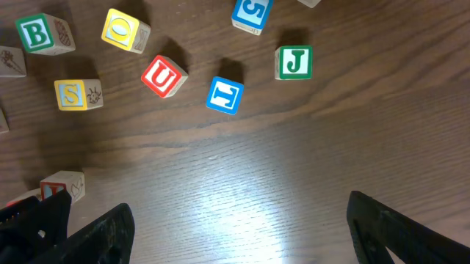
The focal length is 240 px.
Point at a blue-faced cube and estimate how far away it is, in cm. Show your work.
Location: (225, 92)
Edge pixels: (209, 91), (240, 100)
Apparent span = sqrt((240 - 209)^2 + (100 - 91)^2) = 32 px
Actual span ≈ 3.1 cm
Depth = focal length * actual span / apparent span = 240 * 3.1 / 32 = 23.2 cm
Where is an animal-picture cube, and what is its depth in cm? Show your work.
Location: (78, 92)
Edge pixels: (78, 80), (79, 110)
Apparent span = sqrt((79 - 78)^2 + (110 - 80)^2) = 30 px
Actual span ≈ 2.9 cm
Depth = focal length * actual span / apparent span = 240 * 2.9 / 30 = 23.2 cm
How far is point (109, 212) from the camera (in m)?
0.084
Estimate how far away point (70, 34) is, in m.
0.249
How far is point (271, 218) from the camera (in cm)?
28.8
